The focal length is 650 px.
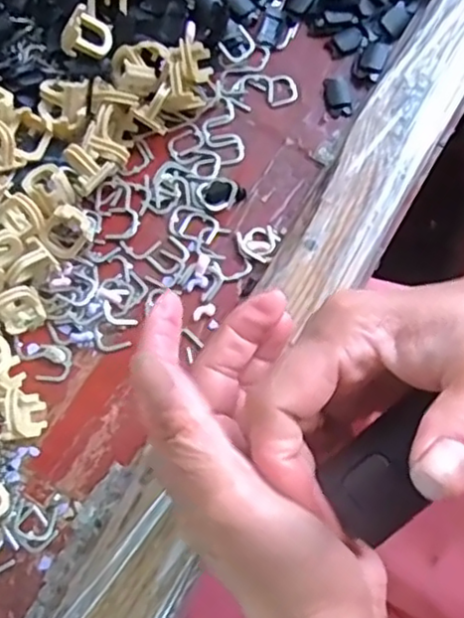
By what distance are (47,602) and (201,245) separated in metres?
0.186

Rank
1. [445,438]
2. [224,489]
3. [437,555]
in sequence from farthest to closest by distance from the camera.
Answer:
[437,555] > [224,489] > [445,438]

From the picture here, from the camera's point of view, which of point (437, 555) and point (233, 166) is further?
point (233, 166)

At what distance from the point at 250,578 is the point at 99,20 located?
1.014 ft

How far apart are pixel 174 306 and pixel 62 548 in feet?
0.434

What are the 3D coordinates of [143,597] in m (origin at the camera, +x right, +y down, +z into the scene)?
(-0.038, 0.125, 0.277)

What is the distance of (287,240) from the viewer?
336 mm

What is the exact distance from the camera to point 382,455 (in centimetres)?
20.4

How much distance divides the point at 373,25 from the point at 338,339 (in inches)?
9.93

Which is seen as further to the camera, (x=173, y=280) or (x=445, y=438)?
(x=173, y=280)

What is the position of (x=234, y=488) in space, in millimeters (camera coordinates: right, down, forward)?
(1, 51, 183)

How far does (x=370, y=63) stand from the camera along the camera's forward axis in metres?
0.371

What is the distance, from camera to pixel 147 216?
0.349 metres

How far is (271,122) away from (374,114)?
5.5 cm

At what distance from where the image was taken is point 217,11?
38.0 cm

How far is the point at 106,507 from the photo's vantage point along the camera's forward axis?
0.982 feet

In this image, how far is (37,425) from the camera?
31.3 cm

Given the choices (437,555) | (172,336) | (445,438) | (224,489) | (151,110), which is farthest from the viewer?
(151,110)

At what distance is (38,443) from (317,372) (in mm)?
172

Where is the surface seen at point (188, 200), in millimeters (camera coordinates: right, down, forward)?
(-23, -58, 350)

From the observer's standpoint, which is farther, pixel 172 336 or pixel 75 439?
pixel 75 439

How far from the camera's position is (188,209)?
0.349 meters

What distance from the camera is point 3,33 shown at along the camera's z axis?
36.3cm
